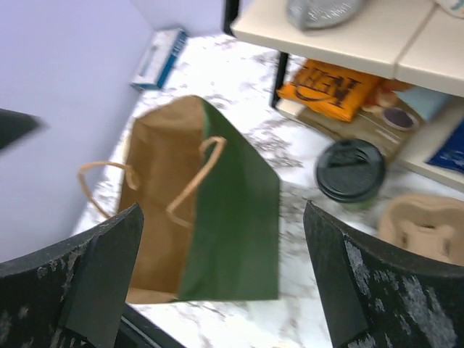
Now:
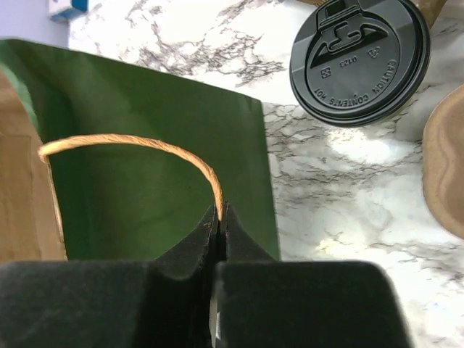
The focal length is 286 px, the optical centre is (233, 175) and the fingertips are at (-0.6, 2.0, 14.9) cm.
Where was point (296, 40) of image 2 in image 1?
[325, 153]
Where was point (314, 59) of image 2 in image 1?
[330, 164]
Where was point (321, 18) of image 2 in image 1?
[337, 146]
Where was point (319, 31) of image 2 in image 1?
[335, 152]
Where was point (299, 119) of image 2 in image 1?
[305, 199]
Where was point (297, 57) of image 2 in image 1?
[322, 161]
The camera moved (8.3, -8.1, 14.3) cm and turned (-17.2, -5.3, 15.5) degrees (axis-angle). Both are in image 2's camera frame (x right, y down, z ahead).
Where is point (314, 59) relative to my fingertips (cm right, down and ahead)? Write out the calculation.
Same point in image 1: (330, 164)
Lens distortion: small
Without the rotation = (330, 164) rotated by (17.2, 5.3, -15.5) degrees = (349, 40)
Parallax in x = 349 - 314 = 35 px
Pixels from centre = 349 - 233 = 116 px
Depth = (focal length × move right - pixels from centre × move ahead) / parallax = (286 × 8.3 - 116 × 14.3) / 35 = (2373.8 - 1658.8) / 35 = 715 / 35 = 20.4 cm
Right of the camera = (x - centre x) × depth / focal length = (314 - 233) × 20.4 / 286 = 5.8 cm
Down from the camera = (y - centre y) × depth / focal length = (59 - 175) × 20.4 / 286 = -8.3 cm
From the fingertips = (right, down, depth) - fingertips = (5.8, -8.3, 20.4) - (-0.6, 2.0, 14.9) = (6.4, -10.3, 5.5) cm
Between the fingers? no
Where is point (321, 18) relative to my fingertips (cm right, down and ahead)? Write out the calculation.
Same point in image 1: (337, 146)
Lens distortion: small
Without the rotation = (337, 146) rotated by (17.2, 5.3, -15.5) degrees = (354, 16)
Parallax in x = 354 - 321 = 33 px
Pixels from centre = 354 - 233 = 121 px
Depth = (focal length × move right - pixels from centre × move ahead) / parallax = (286 × 8.3 - 121 × 14.3) / 33 = (2373.8 - 1730.3) / 33 = 643.5 / 33 = 19.5 cm
Right of the camera ≈ 6.0 cm
Down from the camera ≈ -10.9 cm
From the fingertips = (right, down, depth) - fingertips = (6.0, -10.9, 19.5) - (-0.6, 2.0, 14.9) = (6.6, -12.9, 4.6) cm
Between the fingers? no
